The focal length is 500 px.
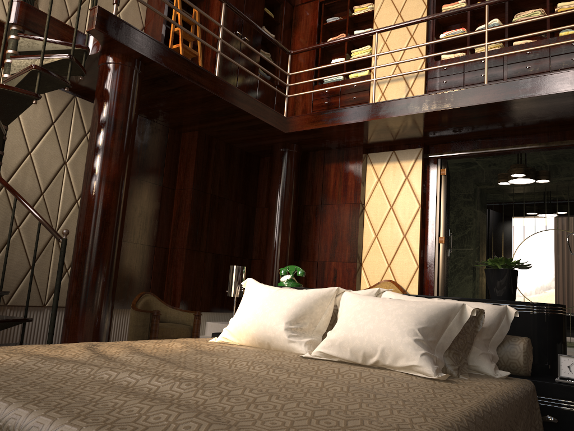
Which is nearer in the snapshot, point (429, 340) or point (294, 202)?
point (429, 340)

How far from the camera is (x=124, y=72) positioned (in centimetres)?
352

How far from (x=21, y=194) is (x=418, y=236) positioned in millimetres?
3469

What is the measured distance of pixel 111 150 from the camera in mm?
3419

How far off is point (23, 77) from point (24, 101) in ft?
0.53

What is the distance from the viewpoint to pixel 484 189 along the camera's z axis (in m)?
6.30

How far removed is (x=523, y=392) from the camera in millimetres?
1631

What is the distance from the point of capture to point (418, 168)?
4912 mm

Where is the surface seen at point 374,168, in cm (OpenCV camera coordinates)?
(91, -49, 519)

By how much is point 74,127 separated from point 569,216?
17.7ft

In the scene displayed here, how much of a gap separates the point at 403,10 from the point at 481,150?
5.86 feet

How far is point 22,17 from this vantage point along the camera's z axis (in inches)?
127

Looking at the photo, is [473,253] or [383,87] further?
[473,253]

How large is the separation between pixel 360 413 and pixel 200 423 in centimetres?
38

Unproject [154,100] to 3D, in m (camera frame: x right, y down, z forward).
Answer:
(-1.16, -1.01, 4.36)

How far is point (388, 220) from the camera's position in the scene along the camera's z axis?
16.4 feet

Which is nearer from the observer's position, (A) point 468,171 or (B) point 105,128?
(B) point 105,128

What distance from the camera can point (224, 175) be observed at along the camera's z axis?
5397mm

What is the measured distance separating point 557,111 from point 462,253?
98.2 inches

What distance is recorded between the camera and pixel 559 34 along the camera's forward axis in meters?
4.74

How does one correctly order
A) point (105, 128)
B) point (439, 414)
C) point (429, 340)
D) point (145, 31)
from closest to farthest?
point (439, 414)
point (429, 340)
point (105, 128)
point (145, 31)

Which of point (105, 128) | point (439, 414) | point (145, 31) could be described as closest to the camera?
point (439, 414)

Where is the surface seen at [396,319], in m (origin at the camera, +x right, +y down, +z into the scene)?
(0.38, 0.36, 1.73)
